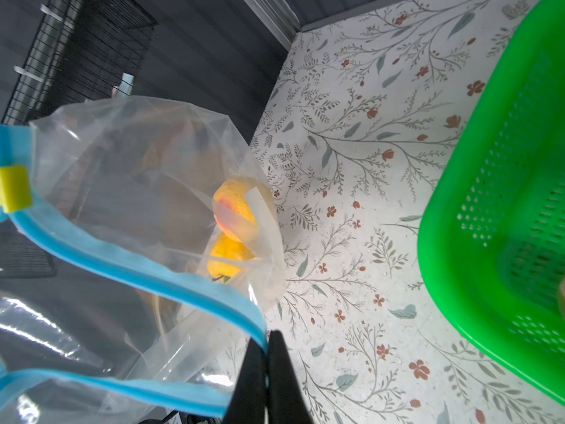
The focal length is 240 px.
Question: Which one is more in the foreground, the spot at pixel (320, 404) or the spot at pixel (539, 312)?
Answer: the spot at pixel (539, 312)

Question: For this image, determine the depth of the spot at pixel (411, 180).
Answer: 300 mm

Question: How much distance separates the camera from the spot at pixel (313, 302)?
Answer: 345 mm

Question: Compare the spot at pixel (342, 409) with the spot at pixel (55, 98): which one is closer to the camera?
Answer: the spot at pixel (342, 409)

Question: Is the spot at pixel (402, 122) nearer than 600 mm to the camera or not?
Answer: yes

